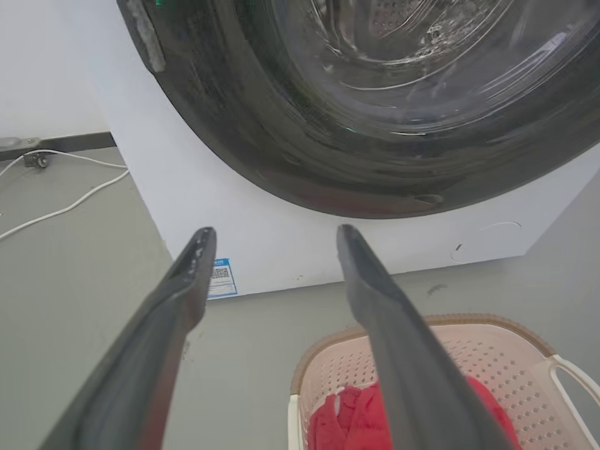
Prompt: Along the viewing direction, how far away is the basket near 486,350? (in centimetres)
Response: 41.6

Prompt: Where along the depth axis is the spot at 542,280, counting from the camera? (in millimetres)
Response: 602

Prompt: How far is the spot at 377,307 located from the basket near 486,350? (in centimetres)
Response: 43.8

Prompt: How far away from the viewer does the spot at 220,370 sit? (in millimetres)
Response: 499

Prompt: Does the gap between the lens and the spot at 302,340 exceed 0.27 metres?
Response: Yep.

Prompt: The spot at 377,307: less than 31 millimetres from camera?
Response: Nope.

